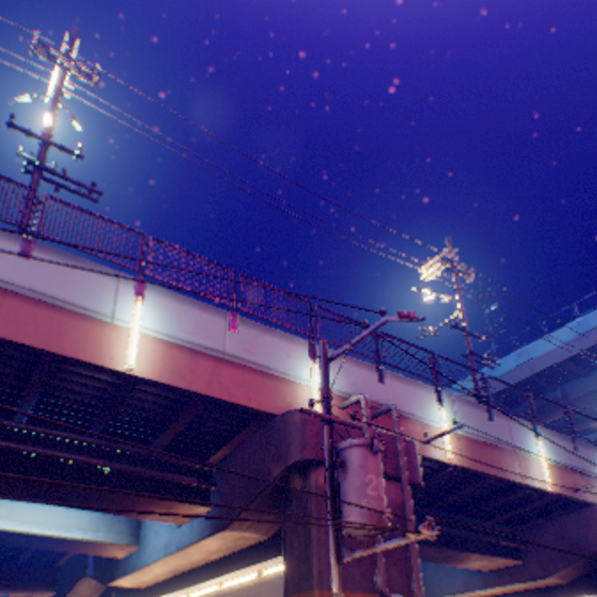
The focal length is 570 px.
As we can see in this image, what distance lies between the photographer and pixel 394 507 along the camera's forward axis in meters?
13.4

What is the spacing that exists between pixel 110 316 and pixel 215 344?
2589 mm

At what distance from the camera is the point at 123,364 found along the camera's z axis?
39.7ft

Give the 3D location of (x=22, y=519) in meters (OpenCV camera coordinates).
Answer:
(-8.88, 7.12, 16.88)

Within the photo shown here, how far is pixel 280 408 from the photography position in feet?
46.0

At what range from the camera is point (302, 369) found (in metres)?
15.1

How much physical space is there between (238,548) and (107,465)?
485 centimetres

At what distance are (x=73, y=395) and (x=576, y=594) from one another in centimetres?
2016

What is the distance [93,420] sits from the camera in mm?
14037

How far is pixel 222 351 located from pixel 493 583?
54.9ft

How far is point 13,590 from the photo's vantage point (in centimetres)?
2530

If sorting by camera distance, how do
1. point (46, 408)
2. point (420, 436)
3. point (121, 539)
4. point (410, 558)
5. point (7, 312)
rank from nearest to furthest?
point (7, 312) < point (410, 558) < point (46, 408) < point (420, 436) < point (121, 539)

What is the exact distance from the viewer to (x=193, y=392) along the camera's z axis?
1281cm

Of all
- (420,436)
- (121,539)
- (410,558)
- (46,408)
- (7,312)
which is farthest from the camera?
(121,539)

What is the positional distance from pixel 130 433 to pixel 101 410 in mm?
1318

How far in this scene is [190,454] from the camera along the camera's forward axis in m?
15.7

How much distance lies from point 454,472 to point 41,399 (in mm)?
12287

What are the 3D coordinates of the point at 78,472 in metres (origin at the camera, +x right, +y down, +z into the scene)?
(-5.55, 4.41, 13.55)

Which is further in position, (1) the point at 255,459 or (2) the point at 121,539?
(2) the point at 121,539

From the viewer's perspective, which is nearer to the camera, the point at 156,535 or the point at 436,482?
the point at 156,535

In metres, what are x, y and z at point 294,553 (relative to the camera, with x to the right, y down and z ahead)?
(-0.08, 5.84, 12.09)

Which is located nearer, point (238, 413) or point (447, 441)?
point (238, 413)

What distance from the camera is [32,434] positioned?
13.4 meters
